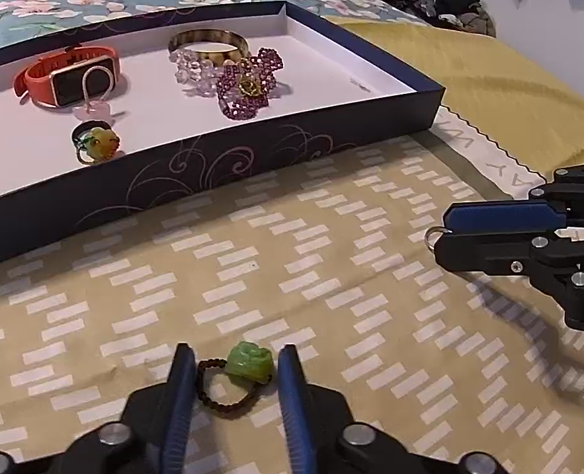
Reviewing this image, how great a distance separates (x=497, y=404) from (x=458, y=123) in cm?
21.2

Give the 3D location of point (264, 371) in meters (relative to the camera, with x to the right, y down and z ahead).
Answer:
(-0.008, 0.041, 0.121)

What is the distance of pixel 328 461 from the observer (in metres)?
0.072

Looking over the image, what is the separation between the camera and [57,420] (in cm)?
10.0

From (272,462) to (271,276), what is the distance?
7.0 centimetres

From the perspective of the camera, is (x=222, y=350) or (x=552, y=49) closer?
(x=222, y=350)

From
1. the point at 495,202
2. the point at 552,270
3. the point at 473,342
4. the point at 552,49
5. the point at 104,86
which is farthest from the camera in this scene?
the point at 552,49

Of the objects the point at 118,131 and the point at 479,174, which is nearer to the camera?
the point at 118,131

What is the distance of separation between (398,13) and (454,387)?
0.940 meters

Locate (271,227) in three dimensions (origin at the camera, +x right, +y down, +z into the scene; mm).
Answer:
(-9, -4, 174)

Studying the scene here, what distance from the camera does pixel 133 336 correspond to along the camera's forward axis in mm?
127

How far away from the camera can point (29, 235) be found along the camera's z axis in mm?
136

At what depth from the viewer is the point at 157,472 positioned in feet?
0.223

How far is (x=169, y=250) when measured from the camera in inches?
6.13

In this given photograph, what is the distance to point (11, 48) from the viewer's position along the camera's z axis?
0.717 feet

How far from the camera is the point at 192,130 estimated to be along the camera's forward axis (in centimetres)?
21.2

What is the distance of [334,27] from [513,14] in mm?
1611

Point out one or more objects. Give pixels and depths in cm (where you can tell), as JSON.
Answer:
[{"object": "black band", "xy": [90, 126]}, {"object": "dark beaded band", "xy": [241, 372]}, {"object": "patterned bedspread", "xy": [297, 293], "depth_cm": 15.2}, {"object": "orange-strapped smartwatch", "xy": [69, 78], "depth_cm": 20.4}, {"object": "clear crystal bead bracelet", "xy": [194, 71]}, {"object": "purple beaded flower bracelet", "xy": [247, 91]}]
